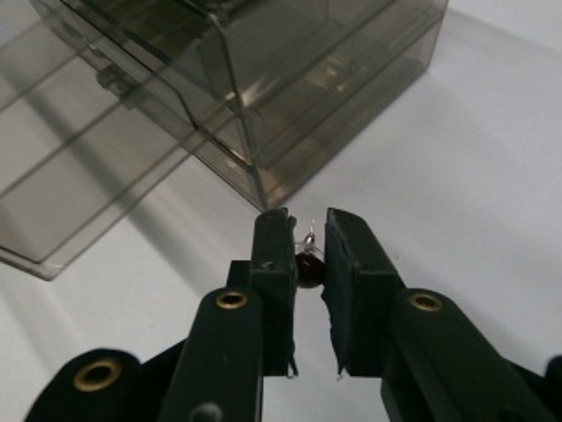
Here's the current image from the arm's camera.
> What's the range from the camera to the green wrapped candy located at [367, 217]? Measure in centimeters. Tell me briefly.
I can't spot any green wrapped candy.
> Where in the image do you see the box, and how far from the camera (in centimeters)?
[266, 80], 12.5 centimeters
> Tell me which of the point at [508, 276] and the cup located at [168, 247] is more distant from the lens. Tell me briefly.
I can't tell, because I don't see any cup.
